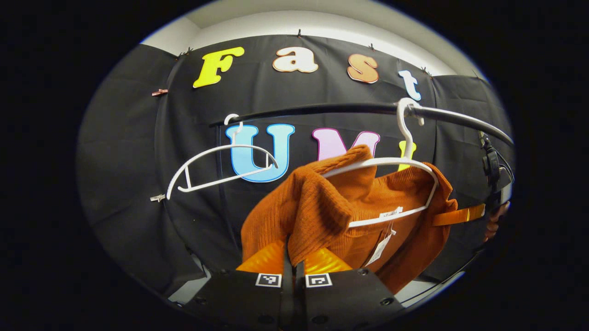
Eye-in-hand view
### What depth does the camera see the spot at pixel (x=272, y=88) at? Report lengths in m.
Roughly 0.613 m

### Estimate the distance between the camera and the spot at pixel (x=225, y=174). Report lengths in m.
Roughly 0.706 m

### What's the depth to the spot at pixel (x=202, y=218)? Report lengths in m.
Roughly 0.768 m

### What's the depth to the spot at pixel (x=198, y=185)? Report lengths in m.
Roughly 0.716 m

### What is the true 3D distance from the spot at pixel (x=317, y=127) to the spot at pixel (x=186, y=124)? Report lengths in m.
Roughly 0.720 m

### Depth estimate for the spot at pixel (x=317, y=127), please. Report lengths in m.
Roughly 0.667 m

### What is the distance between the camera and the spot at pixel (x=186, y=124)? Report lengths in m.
Roughly 0.629 m

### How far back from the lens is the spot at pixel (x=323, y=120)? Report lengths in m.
Roughly 0.658 m

